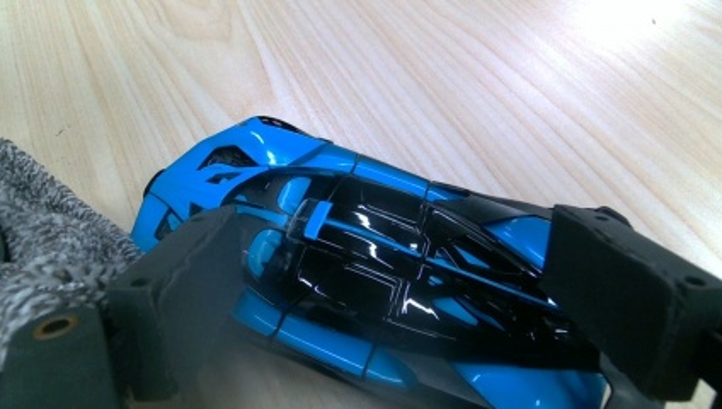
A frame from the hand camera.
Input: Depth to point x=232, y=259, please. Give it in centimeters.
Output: About 8.3 centimeters.
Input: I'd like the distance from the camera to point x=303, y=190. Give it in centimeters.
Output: About 11.3 centimeters.
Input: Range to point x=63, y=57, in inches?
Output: About 6.8 inches.
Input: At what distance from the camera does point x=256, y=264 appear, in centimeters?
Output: About 10.1 centimeters.
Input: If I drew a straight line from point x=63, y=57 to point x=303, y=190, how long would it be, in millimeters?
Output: About 151 millimeters.
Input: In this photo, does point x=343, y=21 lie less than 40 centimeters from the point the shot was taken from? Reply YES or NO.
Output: YES.
